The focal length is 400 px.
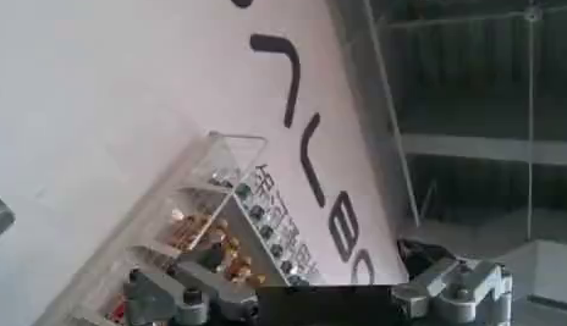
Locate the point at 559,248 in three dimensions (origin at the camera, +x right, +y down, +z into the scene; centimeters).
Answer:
(101.1, 31.3, 143.2)

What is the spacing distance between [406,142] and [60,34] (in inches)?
50.31

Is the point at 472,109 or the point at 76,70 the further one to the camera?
the point at 472,109

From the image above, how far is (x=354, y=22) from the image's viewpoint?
126.6 cm

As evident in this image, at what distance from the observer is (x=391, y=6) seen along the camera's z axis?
147.0 centimetres

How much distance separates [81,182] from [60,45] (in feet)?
0.619

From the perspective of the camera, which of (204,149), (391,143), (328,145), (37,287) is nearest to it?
(37,287)

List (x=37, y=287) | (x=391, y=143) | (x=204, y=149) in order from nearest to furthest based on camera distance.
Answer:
(x=37, y=287) → (x=204, y=149) → (x=391, y=143)

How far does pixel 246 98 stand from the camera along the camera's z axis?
0.852 m

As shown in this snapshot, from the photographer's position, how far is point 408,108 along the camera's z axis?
163.4 cm

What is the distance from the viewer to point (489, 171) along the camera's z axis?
5.628 ft

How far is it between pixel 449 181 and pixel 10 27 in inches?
71.25

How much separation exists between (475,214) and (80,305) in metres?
1.706

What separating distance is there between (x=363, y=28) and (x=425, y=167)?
79.5 centimetres

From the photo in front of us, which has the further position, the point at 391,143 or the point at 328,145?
the point at 391,143

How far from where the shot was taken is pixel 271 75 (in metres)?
0.922

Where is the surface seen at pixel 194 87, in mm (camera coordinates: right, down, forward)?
(-162, -139, 732)

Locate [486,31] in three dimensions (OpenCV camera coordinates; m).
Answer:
(0.743, -0.481, 1.416)

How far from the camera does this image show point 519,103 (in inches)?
55.78

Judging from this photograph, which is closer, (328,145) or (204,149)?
(204,149)

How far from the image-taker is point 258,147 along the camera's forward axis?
873 mm

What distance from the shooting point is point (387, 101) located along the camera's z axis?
1.378 m

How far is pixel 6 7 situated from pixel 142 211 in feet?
1.098
